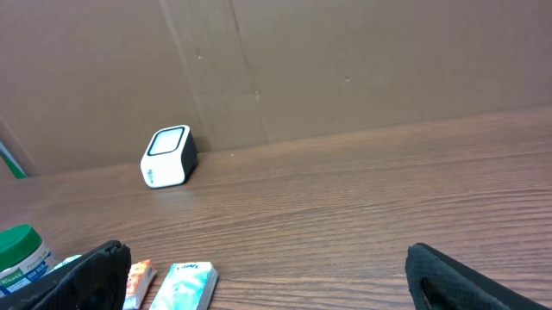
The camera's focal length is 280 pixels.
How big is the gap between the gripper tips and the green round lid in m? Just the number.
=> 0.357
